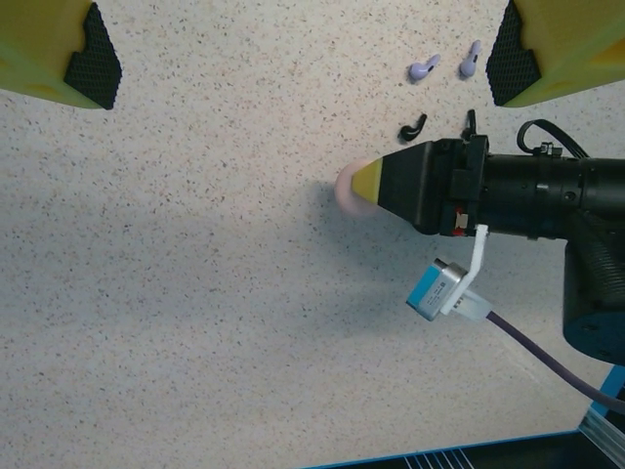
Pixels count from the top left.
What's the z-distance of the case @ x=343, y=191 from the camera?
33.9 centimetres.
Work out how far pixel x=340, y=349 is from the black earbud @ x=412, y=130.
26.8 centimetres.
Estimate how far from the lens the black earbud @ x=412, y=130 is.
37.2 centimetres.
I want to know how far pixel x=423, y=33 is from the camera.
34.8 centimetres.
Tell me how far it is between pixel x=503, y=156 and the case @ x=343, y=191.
13.1 centimetres.
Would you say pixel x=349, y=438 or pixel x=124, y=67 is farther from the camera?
Pixel x=349, y=438.
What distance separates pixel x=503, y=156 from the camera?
26.0 centimetres.
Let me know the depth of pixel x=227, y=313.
40.2 centimetres.
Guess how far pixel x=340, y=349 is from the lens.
46.7 centimetres.
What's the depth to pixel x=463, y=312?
28.0 centimetres.
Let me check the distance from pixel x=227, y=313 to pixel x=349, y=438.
28.5 centimetres.
